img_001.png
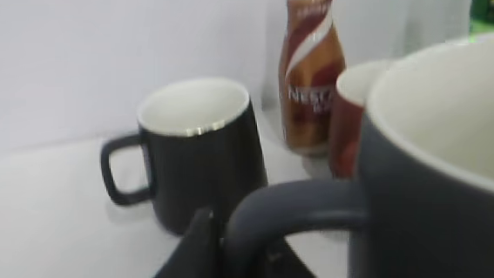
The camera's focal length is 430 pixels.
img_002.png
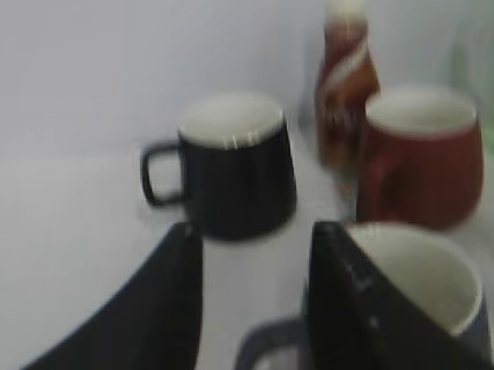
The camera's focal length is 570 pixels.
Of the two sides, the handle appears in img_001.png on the left.
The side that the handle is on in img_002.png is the left.
